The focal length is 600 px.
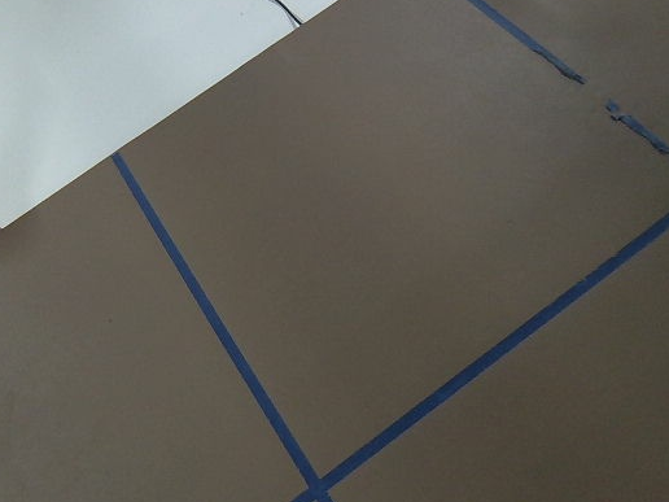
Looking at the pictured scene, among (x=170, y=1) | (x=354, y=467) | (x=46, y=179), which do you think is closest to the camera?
(x=354, y=467)

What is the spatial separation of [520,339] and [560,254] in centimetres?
8.0

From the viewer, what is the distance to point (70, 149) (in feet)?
2.600

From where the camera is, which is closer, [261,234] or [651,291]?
[651,291]

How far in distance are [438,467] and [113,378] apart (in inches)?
11.42

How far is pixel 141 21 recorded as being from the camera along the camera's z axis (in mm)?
864

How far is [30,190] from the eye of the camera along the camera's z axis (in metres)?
0.778

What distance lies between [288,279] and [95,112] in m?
0.447

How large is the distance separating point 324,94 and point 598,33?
27.2 cm

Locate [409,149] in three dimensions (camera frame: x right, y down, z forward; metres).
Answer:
(0.071, -0.096, 0.571)

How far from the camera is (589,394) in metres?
0.460

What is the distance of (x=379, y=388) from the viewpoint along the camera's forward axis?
0.491 meters

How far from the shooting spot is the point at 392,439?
47.4 centimetres

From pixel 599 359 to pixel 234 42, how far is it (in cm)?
60.8

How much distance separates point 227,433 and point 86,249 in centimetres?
24.1

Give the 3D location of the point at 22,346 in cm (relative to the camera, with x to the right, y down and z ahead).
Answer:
(-29.5, 9.1, 56.7)

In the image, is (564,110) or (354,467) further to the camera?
(564,110)

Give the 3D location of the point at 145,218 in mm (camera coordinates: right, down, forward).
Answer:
(-188, -32, 598)

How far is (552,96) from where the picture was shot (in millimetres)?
565

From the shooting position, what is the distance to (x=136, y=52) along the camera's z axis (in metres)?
0.841

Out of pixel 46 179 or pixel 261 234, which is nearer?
pixel 261 234

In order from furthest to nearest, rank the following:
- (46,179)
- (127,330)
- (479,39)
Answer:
(46,179)
(479,39)
(127,330)

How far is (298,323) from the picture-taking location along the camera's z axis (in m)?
0.525
